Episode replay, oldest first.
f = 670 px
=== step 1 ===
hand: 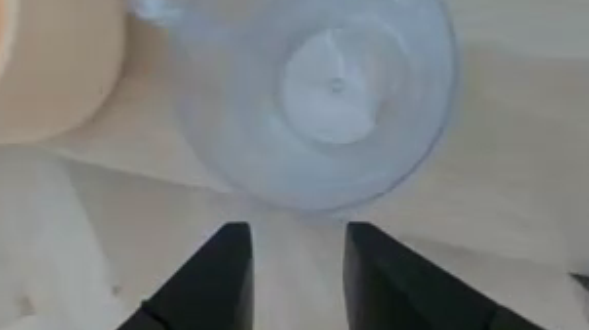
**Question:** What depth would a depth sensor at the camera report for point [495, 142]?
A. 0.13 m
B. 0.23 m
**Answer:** B.

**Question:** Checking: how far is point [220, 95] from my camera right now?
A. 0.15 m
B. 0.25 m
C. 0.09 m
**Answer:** B.

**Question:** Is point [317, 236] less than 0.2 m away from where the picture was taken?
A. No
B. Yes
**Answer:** A.

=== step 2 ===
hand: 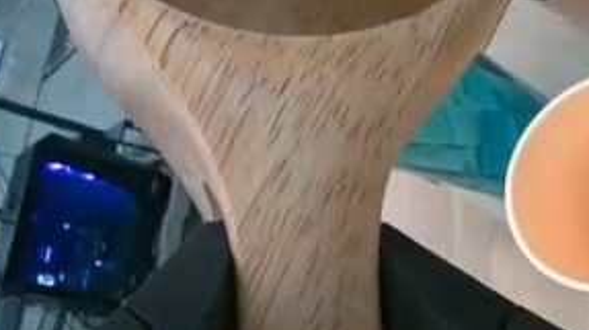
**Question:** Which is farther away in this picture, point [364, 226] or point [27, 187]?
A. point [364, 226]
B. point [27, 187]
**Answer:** B.

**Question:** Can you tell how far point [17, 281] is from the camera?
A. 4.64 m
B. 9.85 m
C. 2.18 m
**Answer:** C.

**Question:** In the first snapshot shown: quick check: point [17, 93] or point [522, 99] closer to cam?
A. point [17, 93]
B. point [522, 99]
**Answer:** A.

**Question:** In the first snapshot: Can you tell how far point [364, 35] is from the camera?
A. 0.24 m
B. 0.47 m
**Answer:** A.

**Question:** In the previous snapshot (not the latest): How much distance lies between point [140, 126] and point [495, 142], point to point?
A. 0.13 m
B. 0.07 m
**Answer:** A.

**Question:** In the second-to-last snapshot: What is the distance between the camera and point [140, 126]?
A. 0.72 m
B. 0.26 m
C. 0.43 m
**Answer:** B.

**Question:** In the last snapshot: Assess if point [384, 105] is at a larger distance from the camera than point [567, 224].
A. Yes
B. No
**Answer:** B.

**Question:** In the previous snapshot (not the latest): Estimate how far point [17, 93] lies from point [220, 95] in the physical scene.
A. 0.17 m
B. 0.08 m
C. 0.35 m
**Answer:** B.

